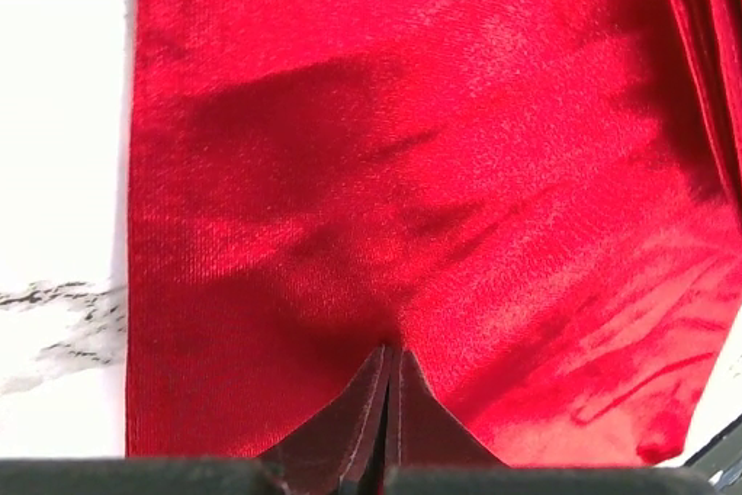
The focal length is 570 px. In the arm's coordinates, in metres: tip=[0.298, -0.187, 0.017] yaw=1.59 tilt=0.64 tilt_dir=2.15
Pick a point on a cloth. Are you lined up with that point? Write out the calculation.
Cloth: at (514, 158)
Spot straight below the gripper: (387, 356)
Gap right in the image: about 0.038 m
Gap up in the image: about 0.047 m
Image right, in the arm's axes = (cos(yaw), sin(yaw)) = (cos(1.59), sin(1.59)) = (-0.019, 1.000)
Image up, in the arm's axes = (-sin(yaw), cos(yaw)) = (-1.000, -0.019)
Move = gap right * image right + gap up * image up = 0.038 * (-0.019, 1.000) + 0.047 * (-1.000, -0.019) = (-0.048, 0.037) m
Target = tip + move = (0.298, -0.187) + (-0.048, 0.037) = (0.250, -0.150) m
Length of the move = sqrt((-0.048)^2 + 0.037^2) = 0.061 m
Lined up (within 0.02 m)? 0.061 >= 0.02, so no
